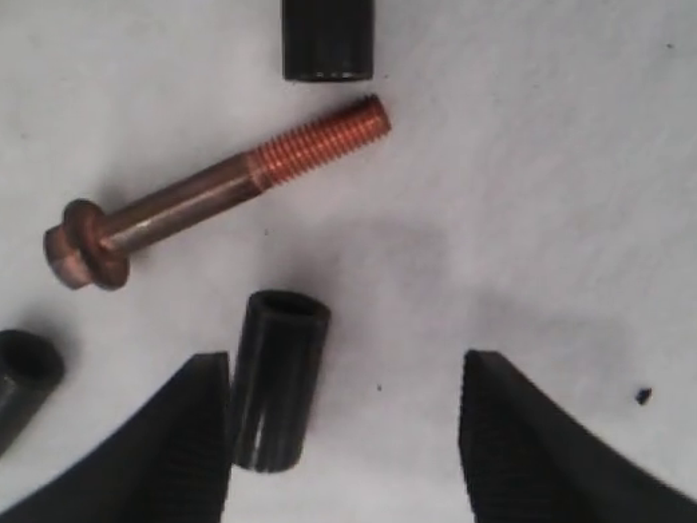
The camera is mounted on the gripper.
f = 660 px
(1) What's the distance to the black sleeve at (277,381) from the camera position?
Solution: 134 millimeters.
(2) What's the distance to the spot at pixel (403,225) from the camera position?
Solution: 136 millimeters.
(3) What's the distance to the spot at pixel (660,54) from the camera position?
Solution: 124 millimeters.
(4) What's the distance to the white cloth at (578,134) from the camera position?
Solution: 129 millimeters.
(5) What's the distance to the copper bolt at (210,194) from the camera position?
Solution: 129 millimeters.
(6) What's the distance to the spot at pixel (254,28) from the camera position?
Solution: 130 millimeters.
